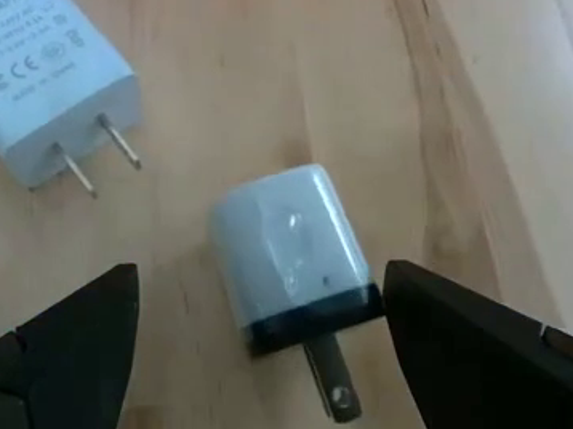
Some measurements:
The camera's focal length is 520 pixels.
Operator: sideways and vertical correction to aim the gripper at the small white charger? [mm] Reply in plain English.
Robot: Approximately 2 millimeters right and 7 millimeters up.
